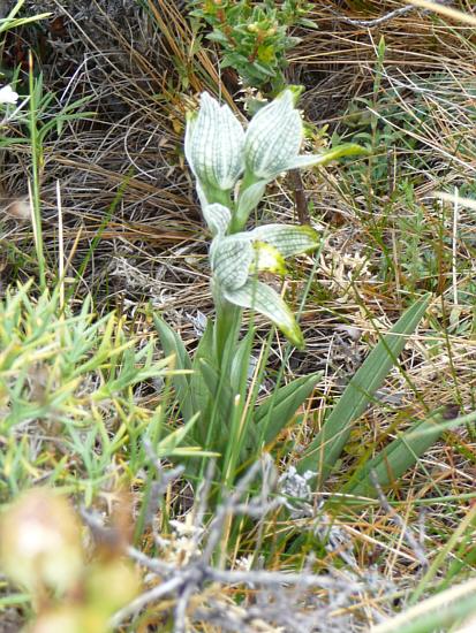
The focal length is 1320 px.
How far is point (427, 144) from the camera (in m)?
0.97
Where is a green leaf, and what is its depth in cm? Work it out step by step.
Pixel: (360, 394)
Edge pixels: (309, 470), (427, 295)
Size in the image = sqrt((427 - 309)^2 + (470 - 295)^2) = 211 px
True size: about 11.3 cm
Distance = focal length * true size / size in the image = 1320 * 11.3 / 211 = 70.7 cm
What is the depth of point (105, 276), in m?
0.91
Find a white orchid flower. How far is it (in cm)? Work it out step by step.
Pixel: (281, 142)
Edge pixels: (246, 138), (361, 150)
Size in the image = sqrt((361 - 246)^2 + (150 - 138)^2) = 116 px
True size: about 5.6 cm
Distance = focal length * true size / size in the image = 1320 * 5.6 / 116 = 63.7 cm
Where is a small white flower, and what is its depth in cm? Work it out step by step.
Pixel: (214, 145)
Edge pixels: (206, 92), (220, 189)
Size in the image = sqrt((220 - 206)^2 + (189 - 92)^2) = 98 px
True size: about 4.8 cm
Distance = focal length * true size / size in the image = 1320 * 4.8 / 98 = 64.7 cm
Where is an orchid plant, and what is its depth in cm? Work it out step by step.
Pixel: (239, 271)
Edge pixels: (228, 481), (266, 105)
Size in the image = sqrt((266 - 228)^2 + (481 - 105)^2) = 378 px
True size: about 18.5 cm
Distance = focal length * true size / size in the image = 1320 * 18.5 / 378 = 64.6 cm
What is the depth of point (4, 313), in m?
0.57
